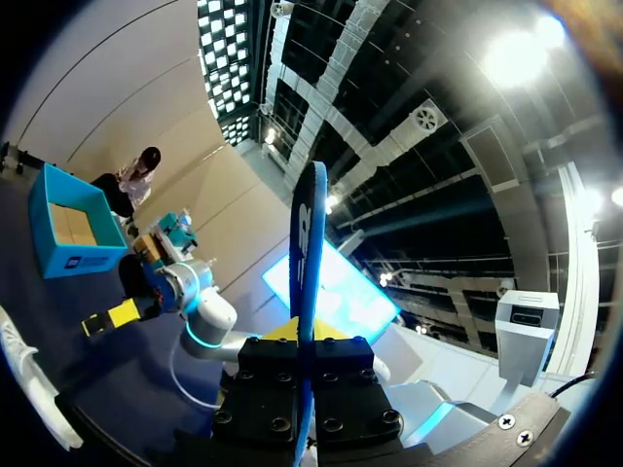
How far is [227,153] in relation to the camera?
246.8 centimetres

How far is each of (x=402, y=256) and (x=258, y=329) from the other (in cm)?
613.4

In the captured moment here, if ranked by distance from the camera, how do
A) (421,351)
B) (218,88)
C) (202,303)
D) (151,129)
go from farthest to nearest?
(218,88) → (421,351) → (151,129) → (202,303)

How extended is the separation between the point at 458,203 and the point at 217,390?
535.5 cm

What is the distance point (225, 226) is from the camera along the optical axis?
2212 millimetres

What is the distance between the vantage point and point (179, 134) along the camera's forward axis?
73.39 inches

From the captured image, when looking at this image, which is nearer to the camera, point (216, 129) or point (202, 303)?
point (202, 303)

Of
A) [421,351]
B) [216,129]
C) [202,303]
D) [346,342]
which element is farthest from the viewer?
[216,129]

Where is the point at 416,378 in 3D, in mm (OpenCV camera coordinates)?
(1244, 1645, 1753)

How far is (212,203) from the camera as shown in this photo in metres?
2.26

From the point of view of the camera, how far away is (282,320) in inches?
79.98

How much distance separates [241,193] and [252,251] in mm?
737

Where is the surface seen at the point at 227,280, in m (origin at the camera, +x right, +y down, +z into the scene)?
(-0.885, 0.454, 2.056)

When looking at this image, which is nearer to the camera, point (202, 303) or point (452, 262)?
point (202, 303)

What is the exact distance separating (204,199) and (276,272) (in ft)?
4.44

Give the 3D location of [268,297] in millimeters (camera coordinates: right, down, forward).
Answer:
(-436, 617, 2070)

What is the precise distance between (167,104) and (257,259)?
2.01m

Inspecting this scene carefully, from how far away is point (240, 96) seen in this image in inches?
225.19

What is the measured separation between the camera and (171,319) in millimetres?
739

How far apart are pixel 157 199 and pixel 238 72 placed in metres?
5.42

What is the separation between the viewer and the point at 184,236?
1598mm

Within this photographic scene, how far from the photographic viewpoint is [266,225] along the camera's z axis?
228.6 centimetres

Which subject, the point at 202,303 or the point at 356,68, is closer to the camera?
the point at 202,303
